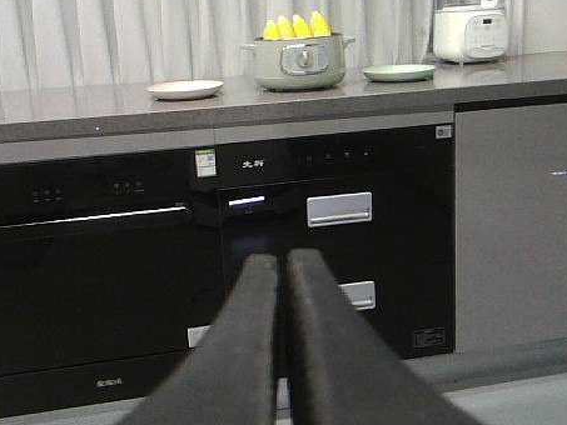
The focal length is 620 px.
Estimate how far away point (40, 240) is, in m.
1.408
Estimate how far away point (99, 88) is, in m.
1.855
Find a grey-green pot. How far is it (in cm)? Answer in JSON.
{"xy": [301, 60], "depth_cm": 150.8}
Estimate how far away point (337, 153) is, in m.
1.482
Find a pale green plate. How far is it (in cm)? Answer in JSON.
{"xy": [397, 73], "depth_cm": 164.1}
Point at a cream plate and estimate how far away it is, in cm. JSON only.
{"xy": [184, 90], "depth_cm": 154.3}
